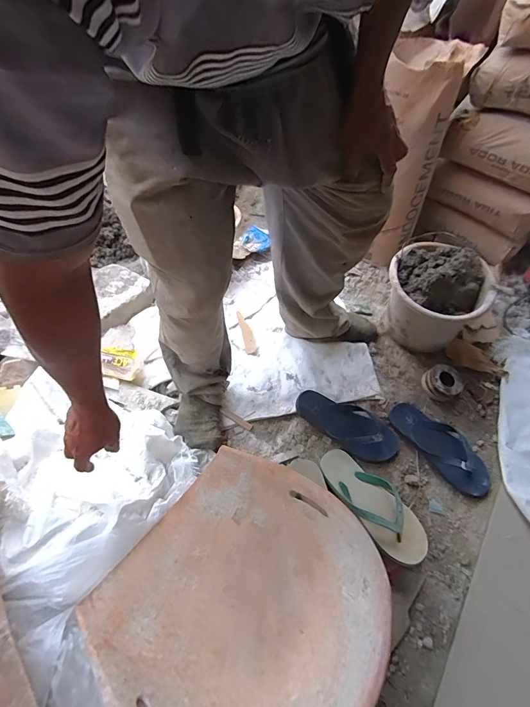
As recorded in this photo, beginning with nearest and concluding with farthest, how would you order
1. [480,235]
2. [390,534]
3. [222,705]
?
[222,705] < [390,534] < [480,235]

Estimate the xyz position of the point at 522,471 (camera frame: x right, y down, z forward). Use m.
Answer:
(0.570, 0.262, 0.820)

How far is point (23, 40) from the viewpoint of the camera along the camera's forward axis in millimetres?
156

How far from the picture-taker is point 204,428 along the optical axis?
0.831m

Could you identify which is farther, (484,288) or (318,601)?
(484,288)

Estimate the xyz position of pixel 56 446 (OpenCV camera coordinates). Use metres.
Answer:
(-0.445, 0.199, 0.790)

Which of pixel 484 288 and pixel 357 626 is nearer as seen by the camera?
pixel 357 626

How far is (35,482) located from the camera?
744 mm

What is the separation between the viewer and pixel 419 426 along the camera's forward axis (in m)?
0.915

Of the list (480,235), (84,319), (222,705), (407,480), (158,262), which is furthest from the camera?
(480,235)

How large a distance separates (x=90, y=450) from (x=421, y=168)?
1052mm

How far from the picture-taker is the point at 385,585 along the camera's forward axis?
21.49 inches

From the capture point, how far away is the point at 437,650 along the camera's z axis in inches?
25.57

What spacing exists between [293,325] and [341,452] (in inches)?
13.94

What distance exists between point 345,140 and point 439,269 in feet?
1.535

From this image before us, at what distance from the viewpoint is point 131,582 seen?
64.5 cm

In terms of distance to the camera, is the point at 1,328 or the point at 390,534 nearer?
the point at 390,534

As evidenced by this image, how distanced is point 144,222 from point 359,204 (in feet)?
1.216

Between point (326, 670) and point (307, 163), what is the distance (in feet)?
2.563

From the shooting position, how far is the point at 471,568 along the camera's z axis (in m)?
0.716

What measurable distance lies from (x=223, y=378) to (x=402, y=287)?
1.582ft

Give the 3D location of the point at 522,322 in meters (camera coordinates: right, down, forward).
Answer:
(0.736, -0.089, 1.059)

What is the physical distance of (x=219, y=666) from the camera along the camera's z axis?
23.69 inches
